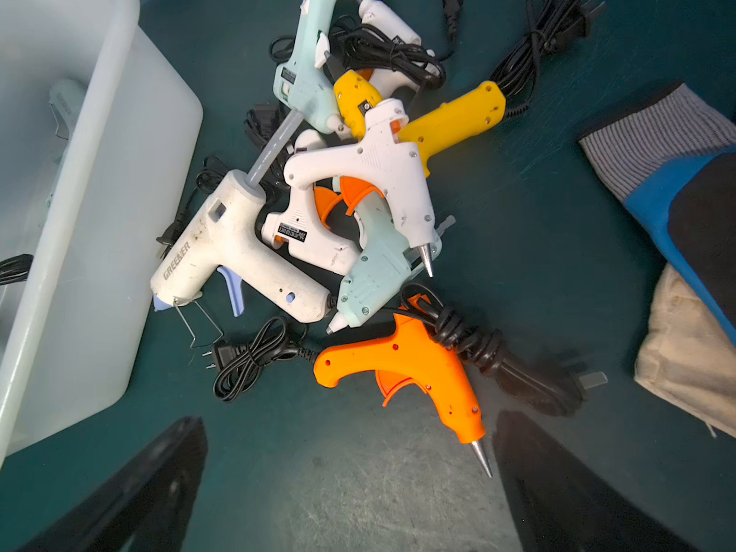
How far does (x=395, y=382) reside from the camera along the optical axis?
0.254 meters

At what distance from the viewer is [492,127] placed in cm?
27.7

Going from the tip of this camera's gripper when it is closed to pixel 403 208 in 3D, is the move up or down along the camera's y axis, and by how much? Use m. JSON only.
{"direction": "up", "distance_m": 0.094}

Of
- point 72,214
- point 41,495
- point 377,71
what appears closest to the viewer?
point 72,214

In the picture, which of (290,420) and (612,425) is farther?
(290,420)

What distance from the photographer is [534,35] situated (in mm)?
260

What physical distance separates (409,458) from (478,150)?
0.819 ft

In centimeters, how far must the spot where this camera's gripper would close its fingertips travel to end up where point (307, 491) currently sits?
22.2

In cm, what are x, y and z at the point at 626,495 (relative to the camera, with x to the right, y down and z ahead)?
(17.4, 13.8, 23.1)

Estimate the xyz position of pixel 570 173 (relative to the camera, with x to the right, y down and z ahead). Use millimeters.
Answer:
(162, -78, 260)

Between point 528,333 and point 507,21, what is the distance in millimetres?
261

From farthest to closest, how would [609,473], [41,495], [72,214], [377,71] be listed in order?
[41,495]
[377,71]
[609,473]
[72,214]

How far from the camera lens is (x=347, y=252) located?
0.893 feet

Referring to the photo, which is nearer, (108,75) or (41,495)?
(108,75)

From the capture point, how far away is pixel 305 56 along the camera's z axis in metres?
0.283

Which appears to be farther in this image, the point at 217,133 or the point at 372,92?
the point at 217,133

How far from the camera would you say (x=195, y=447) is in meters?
0.092

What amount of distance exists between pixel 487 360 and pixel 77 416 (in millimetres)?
352

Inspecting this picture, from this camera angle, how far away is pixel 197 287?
0.967ft

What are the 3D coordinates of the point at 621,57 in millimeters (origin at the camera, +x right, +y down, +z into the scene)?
(207, -168, 262)

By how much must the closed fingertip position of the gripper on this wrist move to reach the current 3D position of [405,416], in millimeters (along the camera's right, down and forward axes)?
(37, 62, 167)

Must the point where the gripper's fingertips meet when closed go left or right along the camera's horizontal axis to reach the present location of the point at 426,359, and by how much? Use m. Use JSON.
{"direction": "right", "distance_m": 0.051}

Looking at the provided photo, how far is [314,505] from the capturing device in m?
0.271

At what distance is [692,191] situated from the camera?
0.713ft

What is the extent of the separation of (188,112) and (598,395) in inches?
17.37

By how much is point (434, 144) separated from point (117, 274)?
1.010 feet

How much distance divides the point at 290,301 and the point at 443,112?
0.197 m
